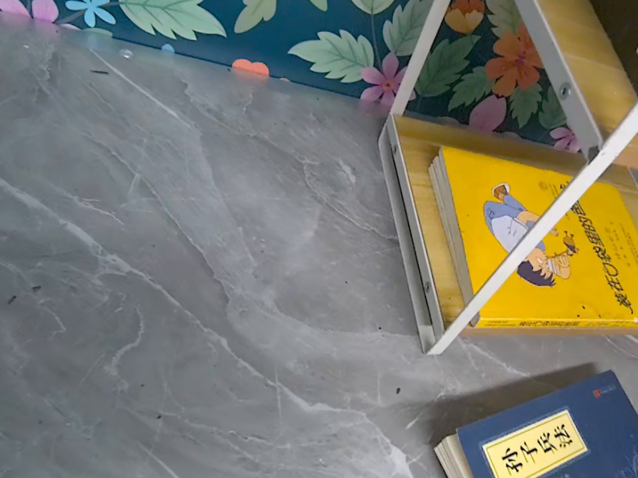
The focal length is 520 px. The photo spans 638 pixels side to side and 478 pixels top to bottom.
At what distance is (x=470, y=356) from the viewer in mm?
385

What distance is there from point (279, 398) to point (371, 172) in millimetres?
214

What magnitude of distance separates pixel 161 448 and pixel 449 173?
0.866 ft

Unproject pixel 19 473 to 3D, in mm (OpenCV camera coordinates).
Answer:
(-142, 109, 284)

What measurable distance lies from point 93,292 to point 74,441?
0.085 meters

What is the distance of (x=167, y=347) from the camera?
33.7 cm

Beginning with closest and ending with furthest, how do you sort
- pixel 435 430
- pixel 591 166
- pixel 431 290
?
1. pixel 591 166
2. pixel 435 430
3. pixel 431 290

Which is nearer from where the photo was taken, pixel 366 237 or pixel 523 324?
pixel 523 324

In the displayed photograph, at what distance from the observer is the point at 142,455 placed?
29.9cm

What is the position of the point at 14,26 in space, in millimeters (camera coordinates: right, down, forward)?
(-215, -143, 459)

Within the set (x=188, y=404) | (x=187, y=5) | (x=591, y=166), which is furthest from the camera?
(x=187, y=5)

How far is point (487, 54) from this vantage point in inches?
20.56

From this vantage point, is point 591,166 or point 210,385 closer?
point 591,166

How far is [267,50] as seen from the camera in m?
0.512

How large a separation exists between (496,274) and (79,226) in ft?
0.859

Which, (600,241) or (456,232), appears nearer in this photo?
(456,232)

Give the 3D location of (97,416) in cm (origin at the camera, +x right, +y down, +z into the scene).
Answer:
(-11.5, 9.1, 30.7)

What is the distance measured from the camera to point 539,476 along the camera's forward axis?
309 millimetres

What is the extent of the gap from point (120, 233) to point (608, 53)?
1.029 feet

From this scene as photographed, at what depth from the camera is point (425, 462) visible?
12.99 inches

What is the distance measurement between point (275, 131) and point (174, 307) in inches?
6.99

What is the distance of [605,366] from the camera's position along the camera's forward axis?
413mm

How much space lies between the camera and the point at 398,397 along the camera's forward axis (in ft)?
1.155
